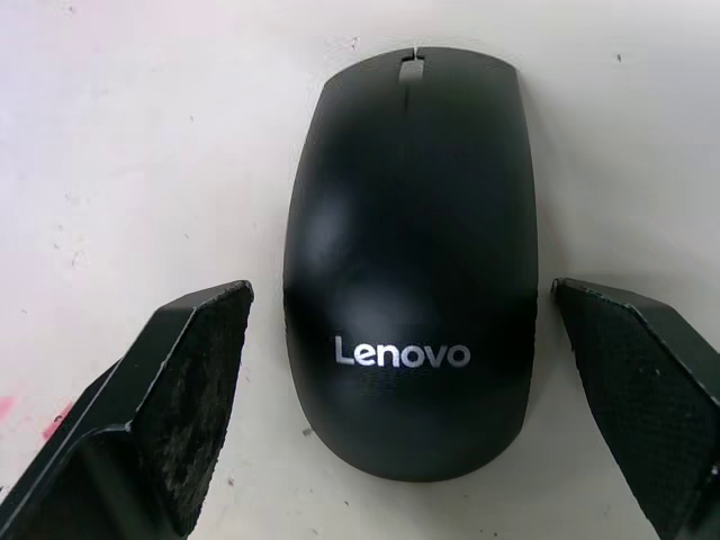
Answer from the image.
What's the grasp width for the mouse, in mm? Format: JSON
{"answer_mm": 54}

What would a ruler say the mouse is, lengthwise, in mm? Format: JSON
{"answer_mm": 107}

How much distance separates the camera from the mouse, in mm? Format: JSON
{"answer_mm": 85}

